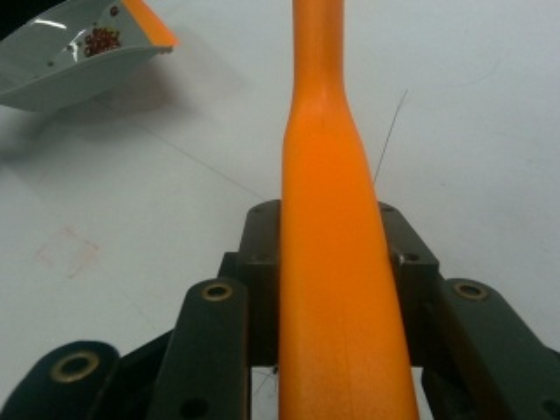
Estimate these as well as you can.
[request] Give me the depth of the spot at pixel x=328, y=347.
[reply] ~66 millimetres
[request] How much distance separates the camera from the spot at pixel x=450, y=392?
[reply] ~65 millimetres
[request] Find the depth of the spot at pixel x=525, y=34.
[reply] ~260 millimetres
